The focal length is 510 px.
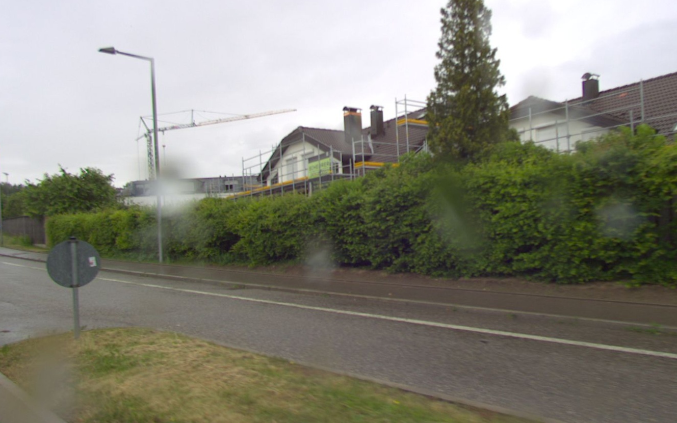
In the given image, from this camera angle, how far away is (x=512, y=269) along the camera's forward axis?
10887mm

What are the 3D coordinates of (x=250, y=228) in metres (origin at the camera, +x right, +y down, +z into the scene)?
(-2.88, 0.53, 16.98)

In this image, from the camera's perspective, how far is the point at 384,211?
13.0m

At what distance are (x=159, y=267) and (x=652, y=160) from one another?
17247mm

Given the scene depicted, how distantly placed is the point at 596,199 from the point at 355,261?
6843mm

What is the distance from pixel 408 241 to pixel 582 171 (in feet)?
16.5

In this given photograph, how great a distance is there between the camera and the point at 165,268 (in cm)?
1995

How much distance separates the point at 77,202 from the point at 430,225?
3200cm

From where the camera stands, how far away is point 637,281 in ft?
29.8

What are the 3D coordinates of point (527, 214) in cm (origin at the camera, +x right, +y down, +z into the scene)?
(392, 7, 1030)

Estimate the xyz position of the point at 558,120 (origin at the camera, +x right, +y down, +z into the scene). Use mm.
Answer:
(8665, -3490, 19693)

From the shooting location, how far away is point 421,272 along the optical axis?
12463 mm

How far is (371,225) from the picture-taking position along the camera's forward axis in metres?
13.4

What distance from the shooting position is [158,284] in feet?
52.6

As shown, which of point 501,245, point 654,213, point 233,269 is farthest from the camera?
point 233,269

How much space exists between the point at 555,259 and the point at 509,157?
2991 millimetres

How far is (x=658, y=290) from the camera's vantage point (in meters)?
8.67

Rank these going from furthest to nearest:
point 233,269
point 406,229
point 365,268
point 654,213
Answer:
point 233,269, point 365,268, point 406,229, point 654,213

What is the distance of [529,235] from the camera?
34.2ft

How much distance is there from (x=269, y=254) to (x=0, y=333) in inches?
343

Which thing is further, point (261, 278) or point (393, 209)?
point (261, 278)

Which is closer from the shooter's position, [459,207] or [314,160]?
[459,207]

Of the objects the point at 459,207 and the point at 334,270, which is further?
the point at 334,270
